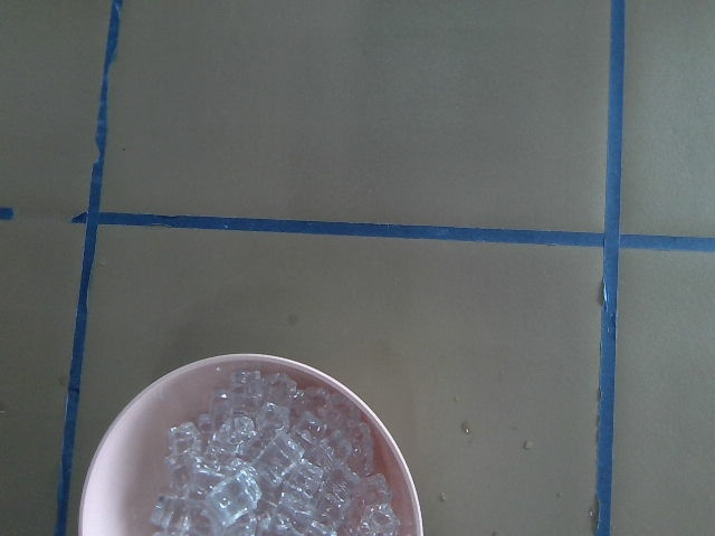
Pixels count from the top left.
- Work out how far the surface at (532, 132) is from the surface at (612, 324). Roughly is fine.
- approx. 15 cm
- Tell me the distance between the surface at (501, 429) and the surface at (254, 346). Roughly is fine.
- approx. 19 cm
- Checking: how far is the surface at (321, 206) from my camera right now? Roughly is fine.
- approx. 40 cm
